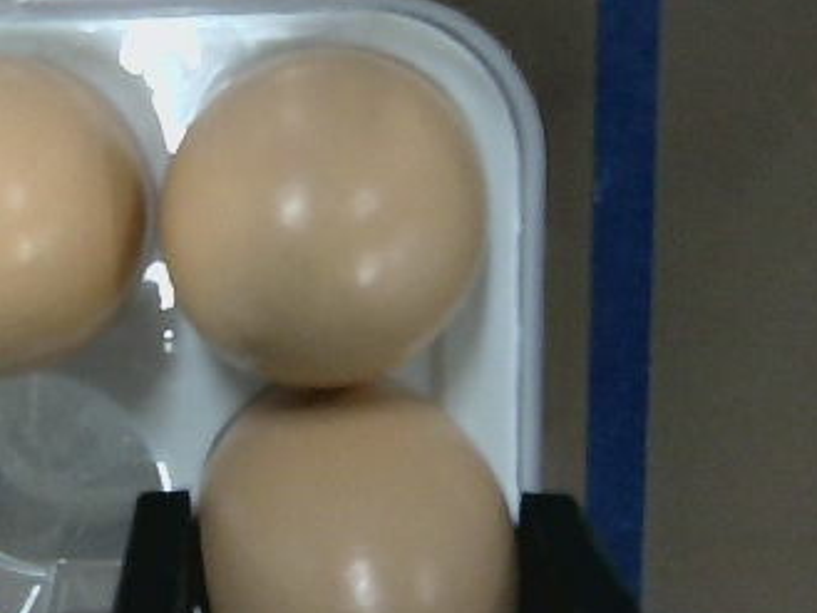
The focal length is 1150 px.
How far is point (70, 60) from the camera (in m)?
0.154
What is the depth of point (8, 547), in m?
0.188
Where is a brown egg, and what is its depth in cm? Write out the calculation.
Position in the image: (361, 554)
Edge pixels: (207, 585), (514, 560)
Span in the image = sqrt((514 - 207)^2 + (585 - 560)^2) = 308 px
True span ≈ 3.9 cm
Distance from the camera = focal length * true span / span in the image = 1150 * 3.9 / 308 = 14.6 cm
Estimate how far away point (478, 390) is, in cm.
16.0
